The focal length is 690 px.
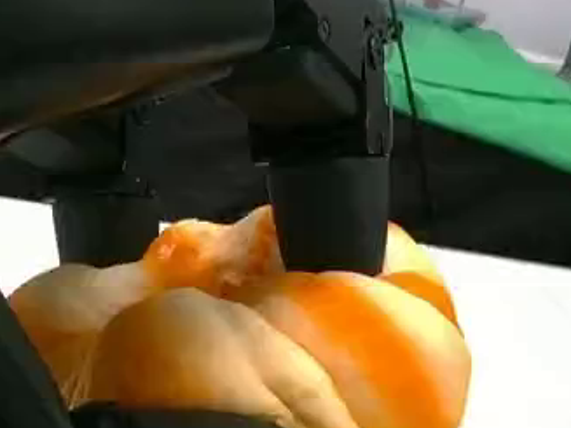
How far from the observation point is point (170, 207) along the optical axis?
27.71 inches

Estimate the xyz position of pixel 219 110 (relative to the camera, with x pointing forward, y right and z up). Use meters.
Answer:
(0.672, -0.064, 0.100)

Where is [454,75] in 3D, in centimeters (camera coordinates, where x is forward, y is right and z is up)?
(76.9, 18.8, 15.4)

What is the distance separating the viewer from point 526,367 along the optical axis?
16.04 inches

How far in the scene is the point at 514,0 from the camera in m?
2.000

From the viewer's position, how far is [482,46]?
1.111 metres

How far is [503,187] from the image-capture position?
0.728 m

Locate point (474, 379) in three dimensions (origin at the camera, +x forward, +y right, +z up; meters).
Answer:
(0.380, 0.105, -0.093)

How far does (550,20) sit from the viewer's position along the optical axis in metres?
2.018

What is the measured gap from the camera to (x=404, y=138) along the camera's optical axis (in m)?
0.701

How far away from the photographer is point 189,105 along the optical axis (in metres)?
0.667

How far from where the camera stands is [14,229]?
40.4 centimetres
